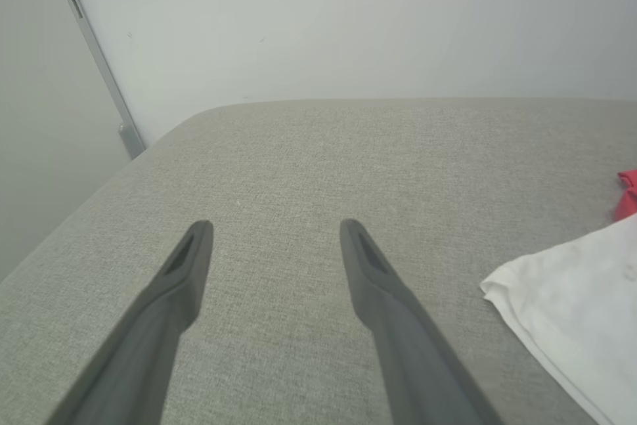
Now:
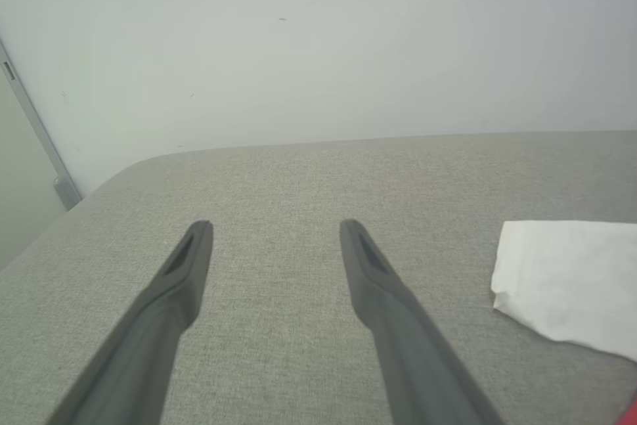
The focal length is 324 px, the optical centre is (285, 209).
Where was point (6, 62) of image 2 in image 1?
out of view
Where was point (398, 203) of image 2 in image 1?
[525, 181]
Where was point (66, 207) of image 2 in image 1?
[130, 155]
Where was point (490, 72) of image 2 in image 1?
[629, 26]
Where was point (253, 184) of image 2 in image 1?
[335, 143]
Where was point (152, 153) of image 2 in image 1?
[215, 103]
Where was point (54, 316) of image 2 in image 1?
[120, 274]
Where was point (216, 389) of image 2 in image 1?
[303, 391]
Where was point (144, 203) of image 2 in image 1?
[213, 157]
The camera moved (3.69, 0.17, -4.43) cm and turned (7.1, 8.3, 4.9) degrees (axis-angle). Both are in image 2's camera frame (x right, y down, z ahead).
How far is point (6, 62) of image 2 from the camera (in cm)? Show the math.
Match in image 1: out of view, so can't triangulate
Depth ≈ 66.2 cm
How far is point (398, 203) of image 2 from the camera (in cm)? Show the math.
Match in image 1: (525, 181)
Lens distortion: too large to triangulate
Depth ≈ 30.9 cm
